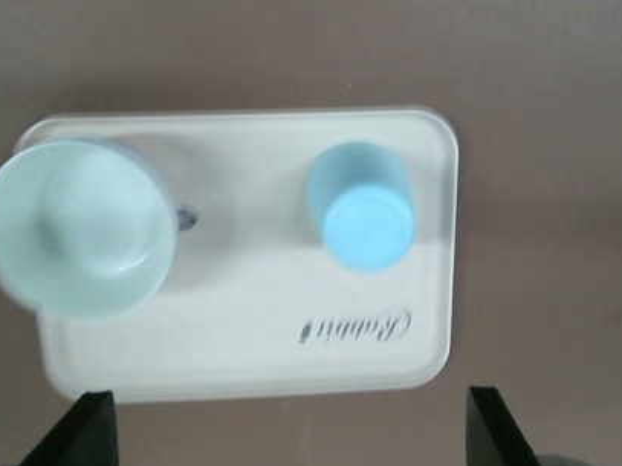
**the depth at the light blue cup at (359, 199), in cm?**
34.0 cm

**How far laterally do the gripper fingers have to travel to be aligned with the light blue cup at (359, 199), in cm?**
Right 2.6 cm

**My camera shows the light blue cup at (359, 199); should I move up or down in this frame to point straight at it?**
Up

